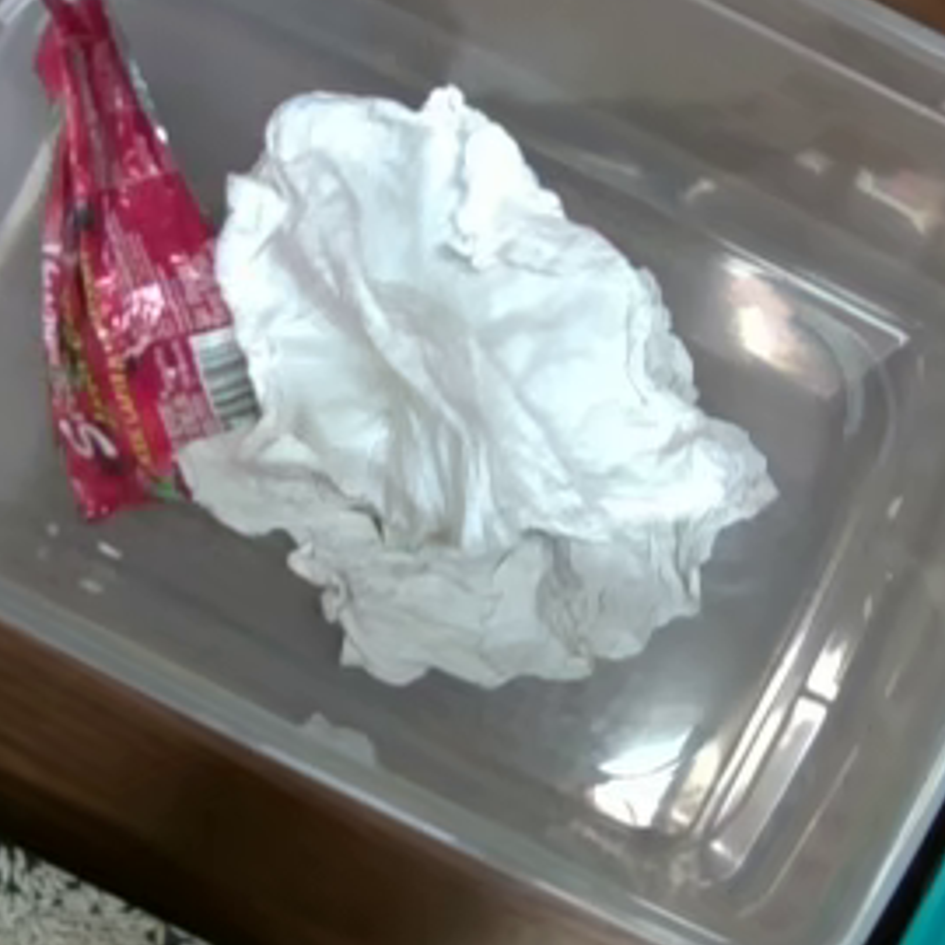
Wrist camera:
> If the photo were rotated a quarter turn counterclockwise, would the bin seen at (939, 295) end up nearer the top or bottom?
Top
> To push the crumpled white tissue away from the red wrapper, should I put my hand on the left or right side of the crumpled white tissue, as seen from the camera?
Left
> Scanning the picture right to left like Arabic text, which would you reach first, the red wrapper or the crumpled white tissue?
The crumpled white tissue
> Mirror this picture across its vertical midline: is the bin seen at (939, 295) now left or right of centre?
Left
